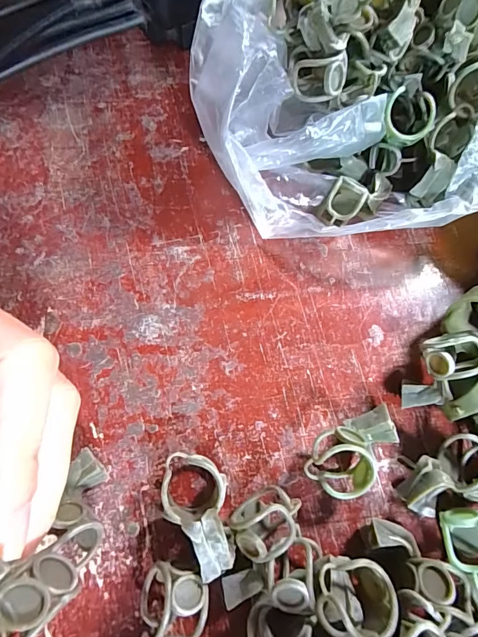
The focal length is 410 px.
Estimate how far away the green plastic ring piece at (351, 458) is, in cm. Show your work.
Endpoints: (307, 477), (395, 426)
True size ≈ 3.4 cm
Size in pixels = √((395 - 307)² + (477 - 426)²) = 102 px
Depth = focal length · true size / size in pixels = 410 · 3.4 / 102 = 13.7 cm
